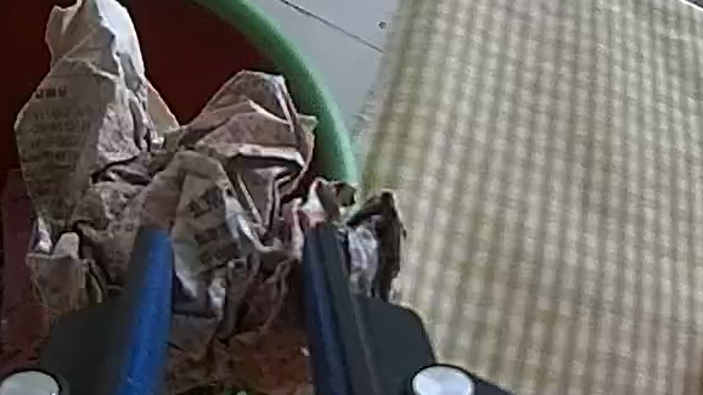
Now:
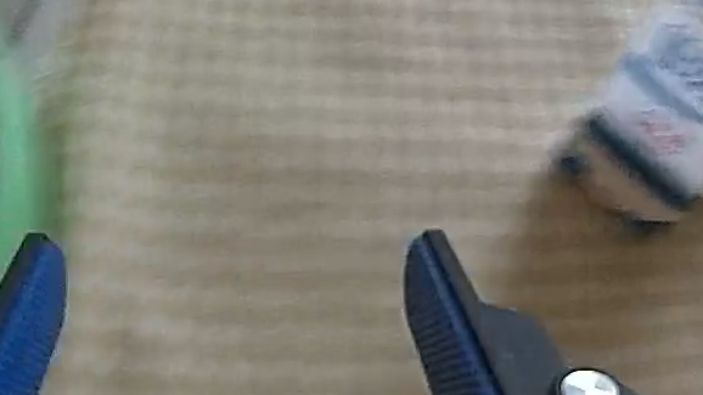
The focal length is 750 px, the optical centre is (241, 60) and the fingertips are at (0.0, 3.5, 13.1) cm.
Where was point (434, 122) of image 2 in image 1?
[649, 271]
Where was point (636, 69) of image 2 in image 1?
out of view
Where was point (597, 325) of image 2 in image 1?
out of view
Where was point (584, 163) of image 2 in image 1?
out of view
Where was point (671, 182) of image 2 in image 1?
out of view
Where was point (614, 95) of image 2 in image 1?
out of view
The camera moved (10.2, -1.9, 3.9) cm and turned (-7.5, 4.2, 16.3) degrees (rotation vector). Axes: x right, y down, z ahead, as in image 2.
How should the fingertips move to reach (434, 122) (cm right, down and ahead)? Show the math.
Match in image 1: (649, 271)
Lens distortion: too large to triangulate
Estimated depth: about 26.9 cm
Right of the camera: about 7.1 cm
Down from the camera: about 2.3 cm
From the fingertips = (right, down, depth) - fingertips = (7.1, 2.3, 26.9) - (0.0, 3.5, 13.1) = (7.1, -1.2, 13.8) cm
Between the fingers? no
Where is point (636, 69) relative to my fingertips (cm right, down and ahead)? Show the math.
Match in image 1: out of view, so can't triangulate
Estimated depth: about 23.5 cm
Right of the camera: about 13.7 cm
Down from the camera: about 0.3 cm
From the fingertips = (right, down, depth) - fingertips = (13.7, 0.3, 23.5) - (0.0, 3.5, 13.1) = (13.7, -3.2, 10.4) cm
Between the fingers? no
